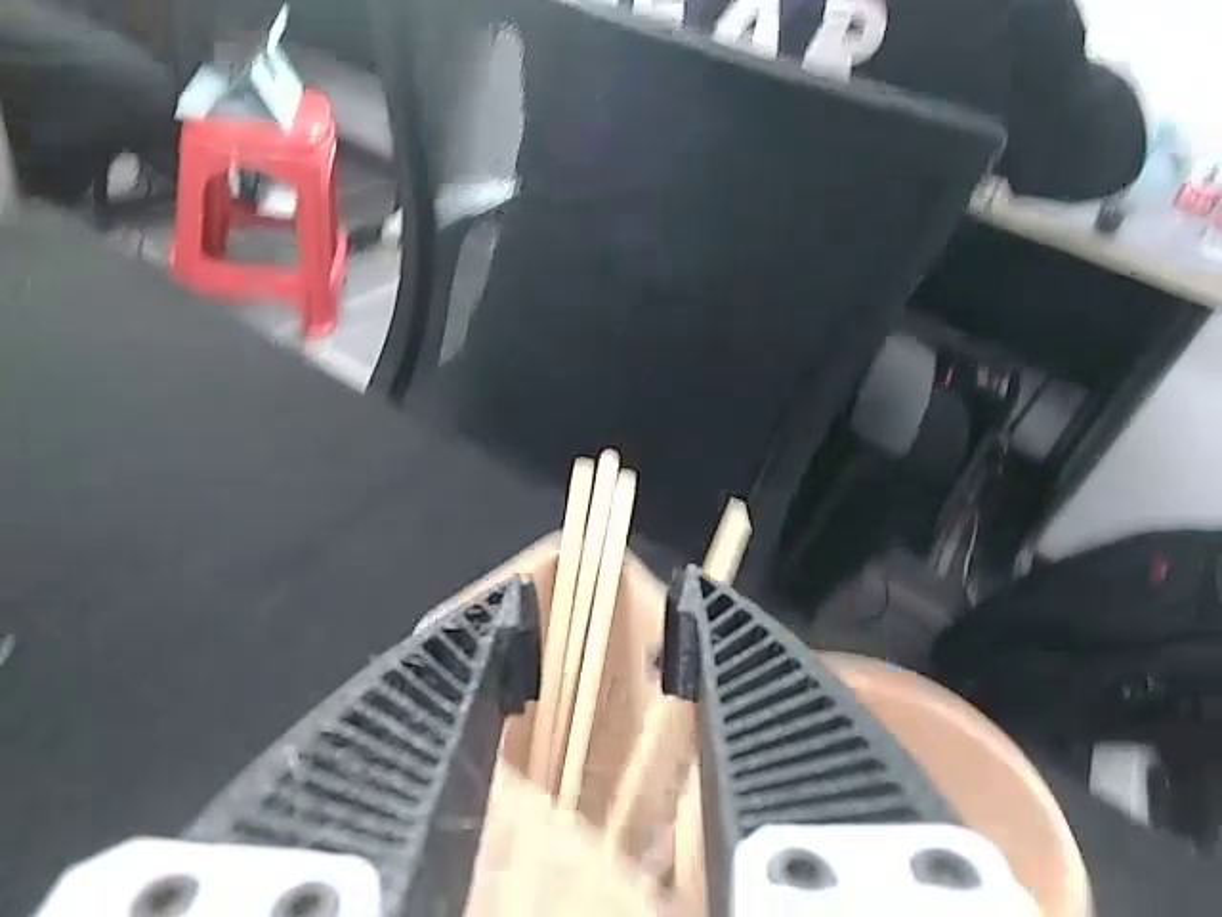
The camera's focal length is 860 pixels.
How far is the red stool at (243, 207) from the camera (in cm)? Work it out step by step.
Physical span ≈ 27.2 cm
Edge pixels: (177, 202), (337, 216)
Apparent span = sqrt((337 - 177)^2 + (216 - 202)^2) = 161 px
Distance = focal length * physical span / apparent span = 860 * 27.2 / 161 = 145.3 cm
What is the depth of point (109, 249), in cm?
61.0
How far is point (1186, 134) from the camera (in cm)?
145.3
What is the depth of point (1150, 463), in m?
1.618
